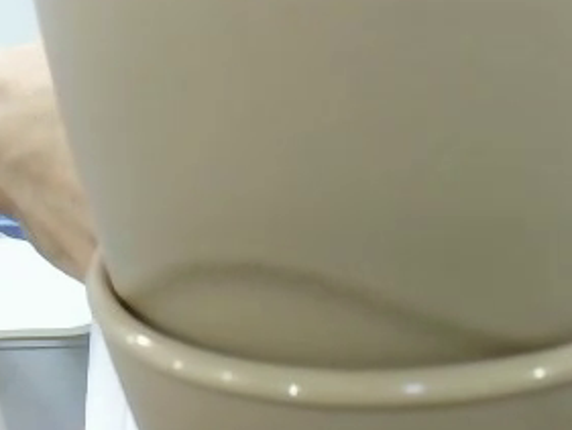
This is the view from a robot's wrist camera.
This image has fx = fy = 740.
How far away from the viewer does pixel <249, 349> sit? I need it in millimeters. Maybe 71 mm.
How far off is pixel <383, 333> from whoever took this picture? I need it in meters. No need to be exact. 0.07 m from the camera.
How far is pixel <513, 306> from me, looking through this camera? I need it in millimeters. It's roughly 63 mm from the lens.
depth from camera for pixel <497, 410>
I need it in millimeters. Depth: 64 mm.
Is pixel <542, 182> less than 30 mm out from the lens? No.
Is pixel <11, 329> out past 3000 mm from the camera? No.
